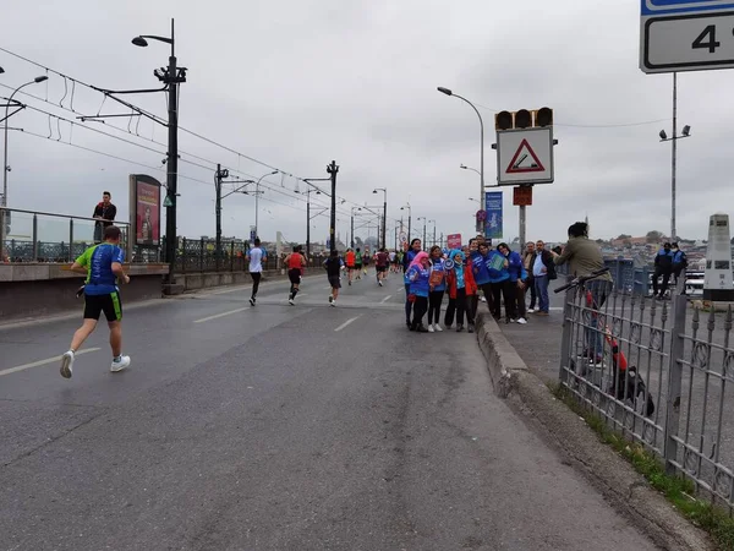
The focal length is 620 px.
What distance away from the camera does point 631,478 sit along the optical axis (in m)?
3.85

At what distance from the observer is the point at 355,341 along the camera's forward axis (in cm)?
1034

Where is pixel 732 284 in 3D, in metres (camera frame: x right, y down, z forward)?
(9.00, 0.23, 15.25)

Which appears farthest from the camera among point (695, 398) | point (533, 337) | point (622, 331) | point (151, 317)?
point (151, 317)

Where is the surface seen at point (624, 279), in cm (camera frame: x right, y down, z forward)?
(904, 15, 2172)

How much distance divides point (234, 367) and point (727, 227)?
43.7ft

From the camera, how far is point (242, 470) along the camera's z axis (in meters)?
4.27

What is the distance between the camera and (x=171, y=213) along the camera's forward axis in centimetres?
1970

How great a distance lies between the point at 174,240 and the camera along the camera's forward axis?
19.5m

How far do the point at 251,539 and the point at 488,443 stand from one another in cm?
232

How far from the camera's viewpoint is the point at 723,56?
3.43 metres

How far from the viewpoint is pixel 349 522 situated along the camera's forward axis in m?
3.49

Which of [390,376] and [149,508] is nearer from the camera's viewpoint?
[149,508]

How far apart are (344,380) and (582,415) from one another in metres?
2.90

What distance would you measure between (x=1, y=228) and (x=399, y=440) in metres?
10.8

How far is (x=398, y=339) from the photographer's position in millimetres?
10648

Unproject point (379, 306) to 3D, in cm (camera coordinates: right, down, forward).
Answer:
(35, 85, 1680)

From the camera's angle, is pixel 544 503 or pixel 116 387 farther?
pixel 116 387

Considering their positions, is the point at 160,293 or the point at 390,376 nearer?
the point at 390,376

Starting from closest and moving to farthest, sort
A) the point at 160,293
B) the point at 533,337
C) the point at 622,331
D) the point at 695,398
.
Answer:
the point at 622,331, the point at 695,398, the point at 533,337, the point at 160,293

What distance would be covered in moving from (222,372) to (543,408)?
389 cm

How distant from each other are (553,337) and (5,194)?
3373 centimetres

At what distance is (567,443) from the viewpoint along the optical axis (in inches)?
186
